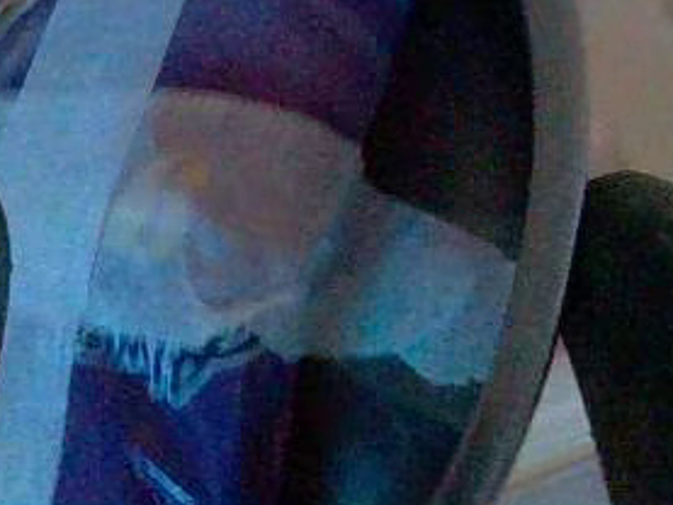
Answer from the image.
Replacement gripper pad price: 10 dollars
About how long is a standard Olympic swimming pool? 50 metres
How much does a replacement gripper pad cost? 10 dollars
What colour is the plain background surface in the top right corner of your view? Beige or tan
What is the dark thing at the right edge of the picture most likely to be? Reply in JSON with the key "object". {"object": "gripper finger"}
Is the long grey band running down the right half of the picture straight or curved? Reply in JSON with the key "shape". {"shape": "curved"}
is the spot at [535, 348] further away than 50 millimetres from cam yes
